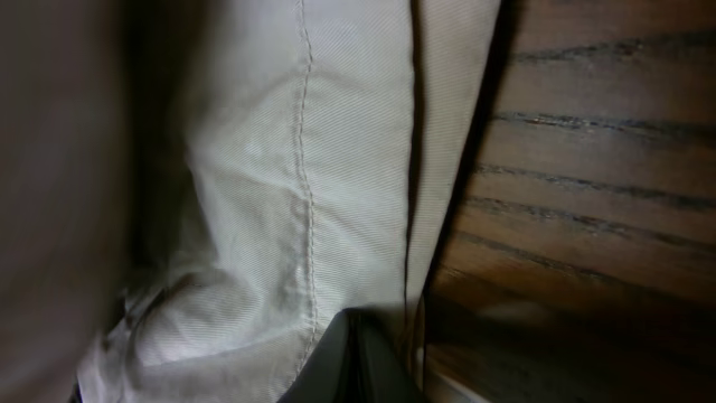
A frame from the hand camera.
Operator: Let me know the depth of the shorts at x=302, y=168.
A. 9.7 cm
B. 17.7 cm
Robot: A
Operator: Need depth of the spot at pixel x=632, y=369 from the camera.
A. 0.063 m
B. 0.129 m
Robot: A
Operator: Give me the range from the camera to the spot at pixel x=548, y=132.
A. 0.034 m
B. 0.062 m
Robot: B
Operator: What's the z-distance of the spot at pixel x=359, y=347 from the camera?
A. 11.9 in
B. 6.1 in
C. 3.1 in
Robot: C
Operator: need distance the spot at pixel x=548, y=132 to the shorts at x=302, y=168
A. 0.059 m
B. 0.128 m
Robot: A
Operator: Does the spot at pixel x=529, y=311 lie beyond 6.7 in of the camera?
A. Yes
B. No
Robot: B
